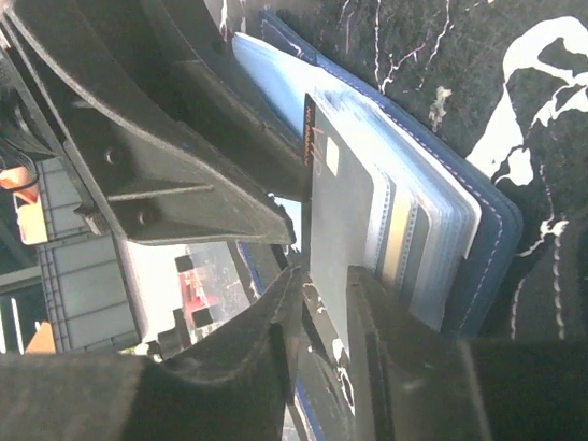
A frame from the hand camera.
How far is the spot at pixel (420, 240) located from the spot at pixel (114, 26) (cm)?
14.9
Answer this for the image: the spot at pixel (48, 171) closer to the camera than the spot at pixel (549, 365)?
no
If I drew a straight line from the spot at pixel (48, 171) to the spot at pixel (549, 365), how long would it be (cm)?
292.5
